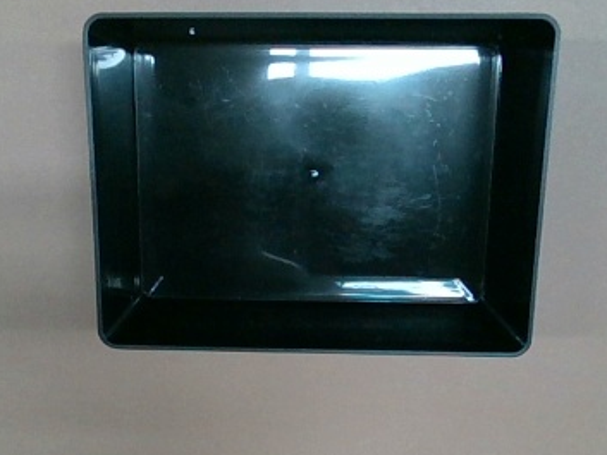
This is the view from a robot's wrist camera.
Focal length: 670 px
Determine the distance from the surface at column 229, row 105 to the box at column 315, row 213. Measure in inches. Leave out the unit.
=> 4.5
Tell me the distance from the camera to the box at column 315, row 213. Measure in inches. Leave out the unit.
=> 22.4
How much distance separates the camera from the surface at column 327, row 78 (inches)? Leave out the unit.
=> 21.6
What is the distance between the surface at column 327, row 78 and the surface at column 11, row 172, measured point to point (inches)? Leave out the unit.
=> 11.2
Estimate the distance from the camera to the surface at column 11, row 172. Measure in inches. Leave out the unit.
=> 22.4
